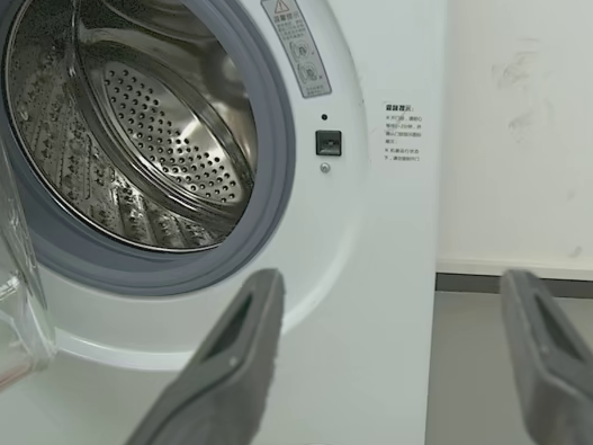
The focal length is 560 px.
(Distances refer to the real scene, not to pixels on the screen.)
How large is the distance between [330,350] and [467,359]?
0.495m

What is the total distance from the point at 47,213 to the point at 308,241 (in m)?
0.302

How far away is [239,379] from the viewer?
0.088 meters

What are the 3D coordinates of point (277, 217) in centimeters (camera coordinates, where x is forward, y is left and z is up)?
(53.7, 1.8, 0.4)

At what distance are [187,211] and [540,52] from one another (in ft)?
2.160

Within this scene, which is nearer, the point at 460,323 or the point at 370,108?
the point at 370,108

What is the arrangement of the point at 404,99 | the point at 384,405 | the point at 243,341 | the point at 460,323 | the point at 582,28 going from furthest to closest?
the point at 460,323 > the point at 582,28 > the point at 384,405 > the point at 404,99 > the point at 243,341

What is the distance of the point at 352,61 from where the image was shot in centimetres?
44.1

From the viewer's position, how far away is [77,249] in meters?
0.627

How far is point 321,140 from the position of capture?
1.611ft

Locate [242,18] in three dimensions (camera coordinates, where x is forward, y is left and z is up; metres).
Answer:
(0.469, 0.043, 0.163)

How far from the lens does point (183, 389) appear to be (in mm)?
87

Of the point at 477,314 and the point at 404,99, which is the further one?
the point at 477,314

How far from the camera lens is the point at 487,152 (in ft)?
3.383

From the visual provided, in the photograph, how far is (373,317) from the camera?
1.740 feet

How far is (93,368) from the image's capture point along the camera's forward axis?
2.098 ft

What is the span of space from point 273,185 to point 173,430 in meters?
0.444

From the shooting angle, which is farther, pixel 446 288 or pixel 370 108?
pixel 446 288

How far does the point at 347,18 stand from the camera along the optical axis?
42.9 cm

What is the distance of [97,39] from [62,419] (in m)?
0.558

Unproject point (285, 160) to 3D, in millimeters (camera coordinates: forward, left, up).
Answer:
(507, 10, 55)

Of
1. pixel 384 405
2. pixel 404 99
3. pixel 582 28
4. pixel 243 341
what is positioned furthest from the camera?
pixel 582 28

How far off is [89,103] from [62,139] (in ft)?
0.300
